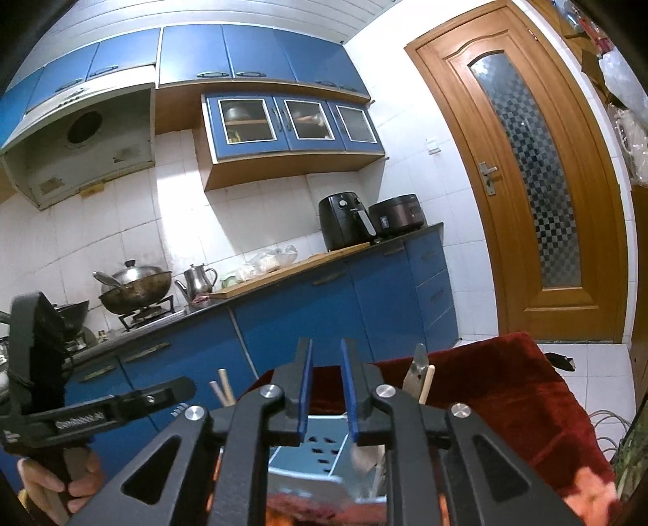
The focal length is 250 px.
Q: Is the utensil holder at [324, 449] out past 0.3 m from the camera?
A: No
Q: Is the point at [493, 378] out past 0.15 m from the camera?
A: Yes
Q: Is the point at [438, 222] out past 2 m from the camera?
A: No
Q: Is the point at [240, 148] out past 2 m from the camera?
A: No
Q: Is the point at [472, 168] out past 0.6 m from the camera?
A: Yes
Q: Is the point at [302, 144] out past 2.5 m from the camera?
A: No
